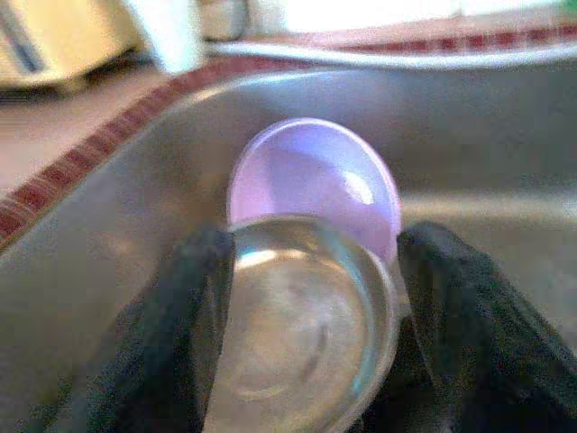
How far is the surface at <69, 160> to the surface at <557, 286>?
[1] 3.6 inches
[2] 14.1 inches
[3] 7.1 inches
[2]
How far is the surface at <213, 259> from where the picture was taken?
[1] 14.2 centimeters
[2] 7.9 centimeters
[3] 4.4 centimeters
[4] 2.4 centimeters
[2]
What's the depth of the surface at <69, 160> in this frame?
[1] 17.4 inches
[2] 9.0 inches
[2]
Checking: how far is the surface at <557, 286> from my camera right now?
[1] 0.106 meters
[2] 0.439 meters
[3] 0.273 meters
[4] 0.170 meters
[3]
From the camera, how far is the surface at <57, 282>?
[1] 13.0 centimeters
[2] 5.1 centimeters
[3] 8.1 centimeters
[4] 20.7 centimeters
[4]
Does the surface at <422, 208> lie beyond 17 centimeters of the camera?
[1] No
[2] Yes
[2]
